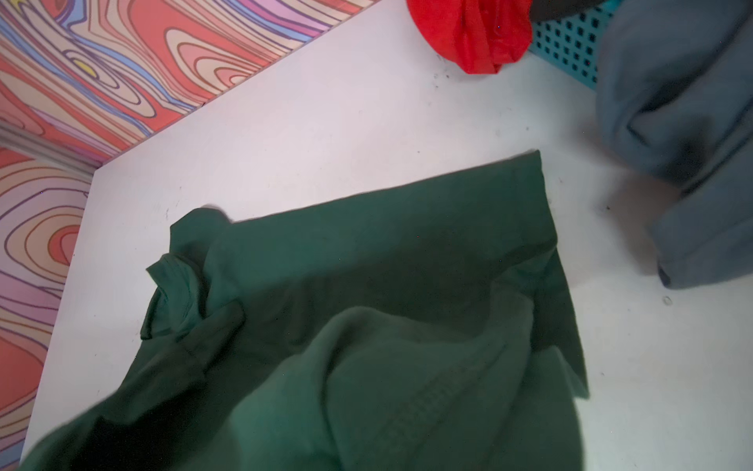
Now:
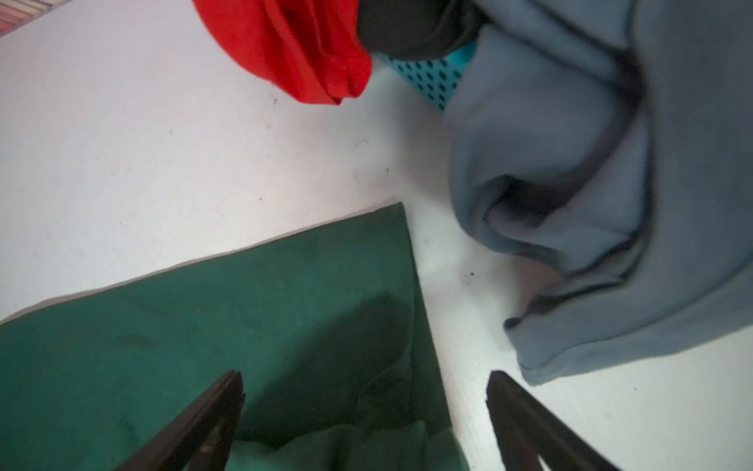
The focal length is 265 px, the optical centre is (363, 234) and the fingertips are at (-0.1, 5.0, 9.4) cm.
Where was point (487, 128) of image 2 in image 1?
[636, 39]
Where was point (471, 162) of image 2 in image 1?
[619, 75]
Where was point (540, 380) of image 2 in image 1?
[683, 281]
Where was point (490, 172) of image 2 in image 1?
[635, 80]
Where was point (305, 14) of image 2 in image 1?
[491, 5]
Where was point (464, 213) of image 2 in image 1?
[607, 125]
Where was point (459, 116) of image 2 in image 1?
[612, 34]
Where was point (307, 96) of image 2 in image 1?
[475, 67]
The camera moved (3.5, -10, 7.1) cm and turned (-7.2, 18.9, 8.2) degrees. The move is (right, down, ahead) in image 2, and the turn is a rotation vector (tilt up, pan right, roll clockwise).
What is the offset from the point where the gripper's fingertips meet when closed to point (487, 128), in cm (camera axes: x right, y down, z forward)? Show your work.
In image 1: (636, 39)
Lens distortion: small, but non-square pixels can throw off triangulation
Estimated depth ≈ 9.5 cm
Right of the camera ≈ 4.5 cm
Down from the camera ≈ -3.6 cm
From the fingertips = (right, down, depth) - fingertips = (4.5, -3.6, 9.5) - (-0.1, 5.0, 9.4) = (4.6, -8.6, 0.1) cm
Is that point where the fingertips would close? no
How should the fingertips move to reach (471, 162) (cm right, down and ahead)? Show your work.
In image 1: (619, 75)
Lens distortion: small, but non-square pixels can throw off triangulation
Estimated depth ≈ 11.0 cm
Right of the camera ≈ 4.5 cm
Down from the camera ≈ -2.8 cm
From the fingertips = (right, down, depth) - fingertips = (4.5, -2.8, 11.0) - (-0.1, 5.0, 9.4) = (4.6, -7.8, 1.6) cm
Is that point where the fingertips would close? no
